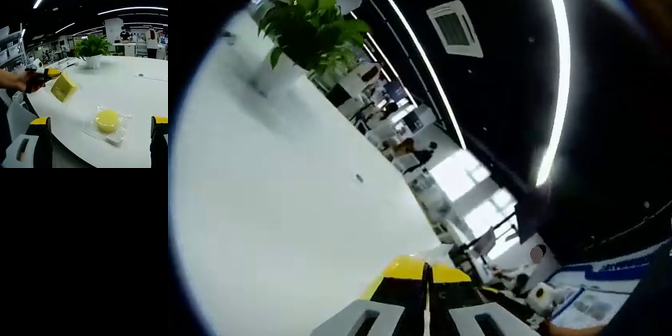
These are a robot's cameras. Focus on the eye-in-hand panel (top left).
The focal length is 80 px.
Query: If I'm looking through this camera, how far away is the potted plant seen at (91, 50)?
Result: ~70.4 centimetres
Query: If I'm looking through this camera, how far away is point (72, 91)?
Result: ~26.5 centimetres
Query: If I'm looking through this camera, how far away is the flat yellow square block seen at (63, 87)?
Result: ~27.0 centimetres
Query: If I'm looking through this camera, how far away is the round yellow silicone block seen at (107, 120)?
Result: ~24.5 centimetres
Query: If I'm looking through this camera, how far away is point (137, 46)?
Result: ~242.6 centimetres
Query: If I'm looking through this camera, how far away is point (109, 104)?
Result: ~35.8 centimetres
